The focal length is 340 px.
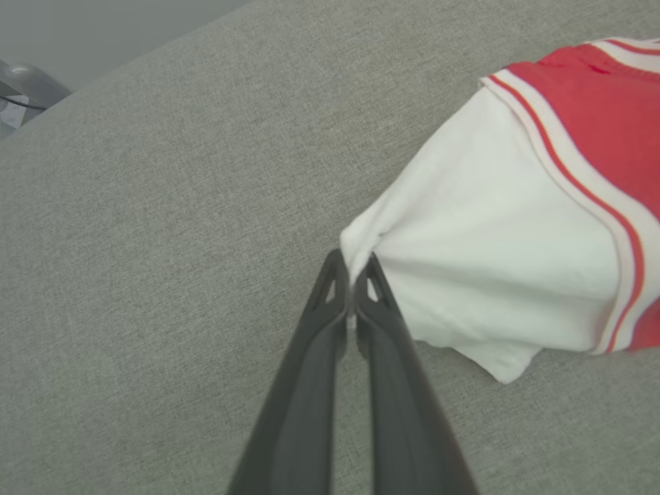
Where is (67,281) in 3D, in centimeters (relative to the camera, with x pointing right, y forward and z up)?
(-16.2, 20.6, -2.1)

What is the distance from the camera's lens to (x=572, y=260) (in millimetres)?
123

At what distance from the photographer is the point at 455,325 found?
13.0cm

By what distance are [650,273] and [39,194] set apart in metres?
0.34

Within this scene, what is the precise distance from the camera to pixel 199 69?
0.23 meters

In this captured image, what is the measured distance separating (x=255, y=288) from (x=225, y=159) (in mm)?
81

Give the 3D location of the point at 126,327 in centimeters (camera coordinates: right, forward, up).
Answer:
(-11.6, 19.3, -4.6)

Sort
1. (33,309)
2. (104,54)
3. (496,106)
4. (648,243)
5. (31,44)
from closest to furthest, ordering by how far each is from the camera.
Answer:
(648,243) → (496,106) → (33,309) → (31,44) → (104,54)

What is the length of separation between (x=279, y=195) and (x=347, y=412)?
0.390ft

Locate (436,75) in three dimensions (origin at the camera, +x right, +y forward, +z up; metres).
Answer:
(0.063, 0.192, 0.102)

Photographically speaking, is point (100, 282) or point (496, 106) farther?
point (100, 282)

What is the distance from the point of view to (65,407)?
0.635ft

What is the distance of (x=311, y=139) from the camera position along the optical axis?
0.20 m

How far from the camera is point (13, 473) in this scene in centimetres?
19.5

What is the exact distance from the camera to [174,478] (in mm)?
175

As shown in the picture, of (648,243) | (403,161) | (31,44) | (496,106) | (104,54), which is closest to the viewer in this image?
(648,243)

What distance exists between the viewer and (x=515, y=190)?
5.27 inches

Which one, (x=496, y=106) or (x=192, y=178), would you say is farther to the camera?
(x=192, y=178)

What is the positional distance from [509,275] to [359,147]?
4.23 inches

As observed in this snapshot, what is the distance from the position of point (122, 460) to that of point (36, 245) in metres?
0.14

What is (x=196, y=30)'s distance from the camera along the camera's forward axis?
9.63 inches

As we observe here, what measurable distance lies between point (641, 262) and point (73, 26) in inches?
22.87

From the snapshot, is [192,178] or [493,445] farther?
[192,178]
